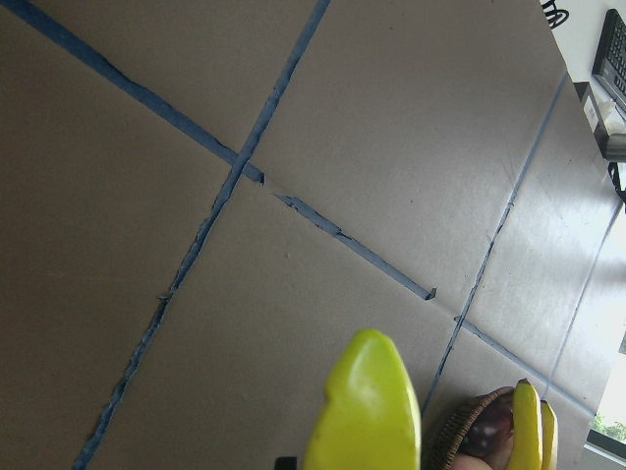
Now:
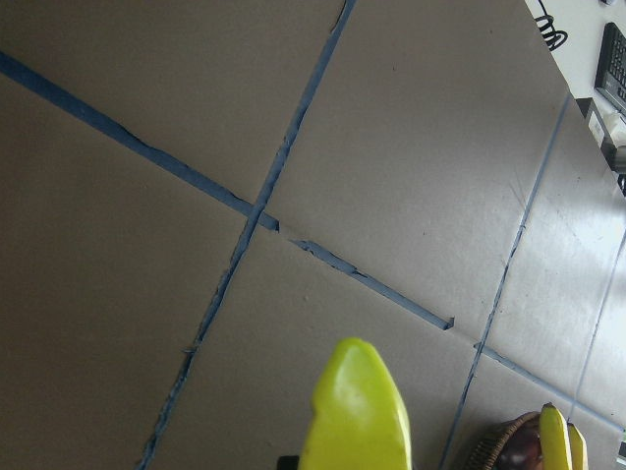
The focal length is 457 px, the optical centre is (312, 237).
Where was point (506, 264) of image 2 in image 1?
[492, 241]
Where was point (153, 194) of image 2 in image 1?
[134, 131]
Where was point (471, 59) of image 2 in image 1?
[470, 26]
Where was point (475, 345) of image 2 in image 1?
[455, 318]
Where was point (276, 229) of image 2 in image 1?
[261, 181]
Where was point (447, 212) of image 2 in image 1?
[436, 182]
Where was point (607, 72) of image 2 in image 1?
[606, 59]
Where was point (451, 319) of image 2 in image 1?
[433, 289]
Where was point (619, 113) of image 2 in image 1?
[614, 102]
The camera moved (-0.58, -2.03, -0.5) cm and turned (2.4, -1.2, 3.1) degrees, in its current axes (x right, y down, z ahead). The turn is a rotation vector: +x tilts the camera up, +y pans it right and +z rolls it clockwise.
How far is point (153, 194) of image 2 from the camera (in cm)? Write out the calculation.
In image 1: (134, 131)
Lens distortion: small
With the camera's turn undone = (134, 131) rotated by (-2.4, 1.2, -3.1) degrees = (142, 161)
Shift in y = 161 − 194 = -33 px
Pixels from centre = 161 − 237 = -76 px
Depth = (focal length × move down − pixels from centre × move ahead) / shift = (457 × (-2.03) − (-76) × (-0.5)) / (-33) = (-927.71 − 38) / (-33) = -965.71 / (-33) = 29.3 cm
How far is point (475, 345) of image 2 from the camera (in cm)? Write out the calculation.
In image 1: (455, 318)
Lens distortion: small
With the camera's turn undone = (455, 318) rotated by (-2.4, 1.2, -3.1) degrees = (472, 330)
Shift in y = 330 − 345 = -15 px
Pixels from centre = 330 − 237 = 93 px
Depth = (focal length × move down − pixels from centre × move ahead) / shift = (457 × (-2.03) − 93 × (-0.5)) / (-15) = (-927.71 − (-46.5)) / (-15) = -881.21 / (-15) = 58.7 cm
